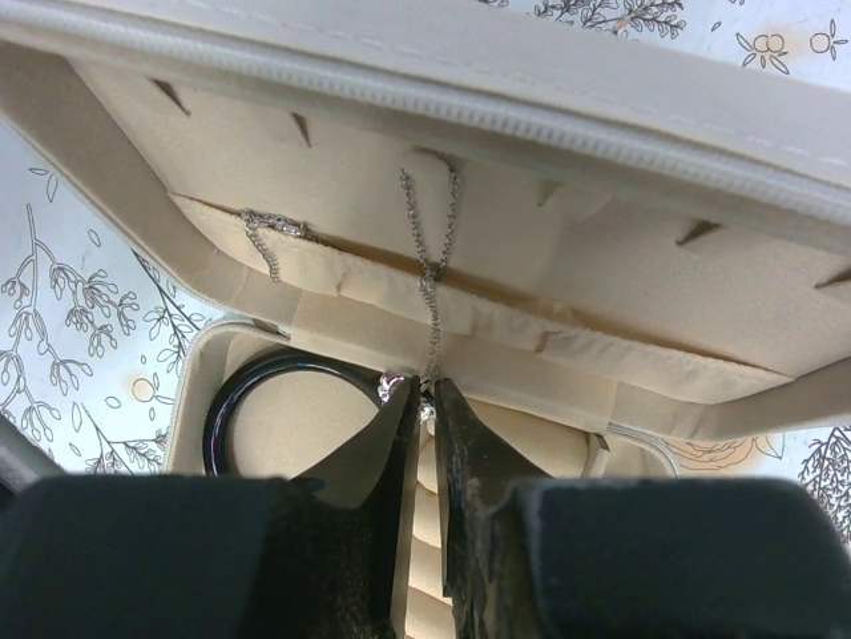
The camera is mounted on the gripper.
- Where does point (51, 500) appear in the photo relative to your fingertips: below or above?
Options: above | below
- below
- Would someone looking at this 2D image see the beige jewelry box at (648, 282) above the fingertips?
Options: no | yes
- yes
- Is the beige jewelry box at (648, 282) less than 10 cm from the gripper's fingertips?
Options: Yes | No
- Yes
